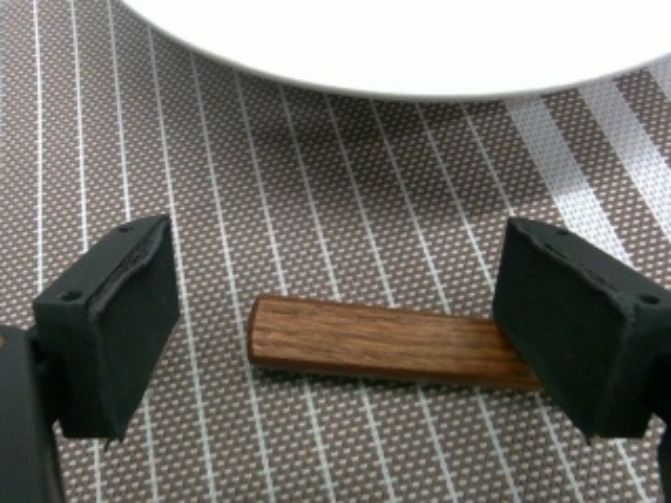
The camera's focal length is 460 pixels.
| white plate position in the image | <430, 40> |
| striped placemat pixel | <305, 189> |
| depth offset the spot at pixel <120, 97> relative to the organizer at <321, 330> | not in this picture |
